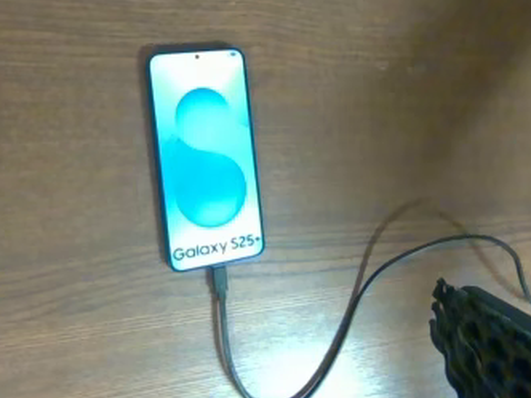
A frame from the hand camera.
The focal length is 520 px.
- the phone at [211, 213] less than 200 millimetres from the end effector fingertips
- no
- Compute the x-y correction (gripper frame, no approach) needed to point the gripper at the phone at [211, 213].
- right: 1 millimetre, down: 154 millimetres
